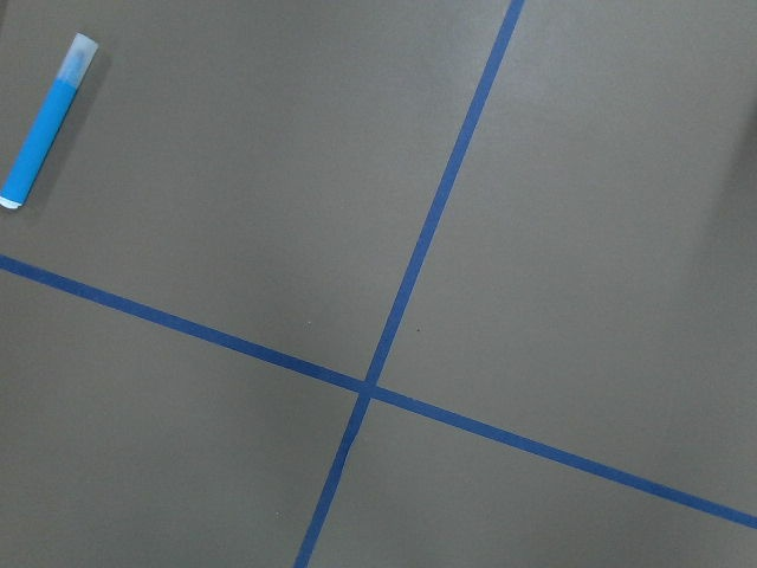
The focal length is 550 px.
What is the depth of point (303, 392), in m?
0.42
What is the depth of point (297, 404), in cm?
42.3
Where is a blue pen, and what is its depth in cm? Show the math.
Pixel: (21, 176)
Opposite edges: (7, 208), (89, 38)
Apparent size = sqrt((89 - 7)^2 + (208 - 38)^2) = 189 px
True size ≈ 13.4 cm
Depth = focal length * true size / apparent size = 550 * 13.4 / 189 = 39.0 cm
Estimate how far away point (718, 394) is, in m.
0.45
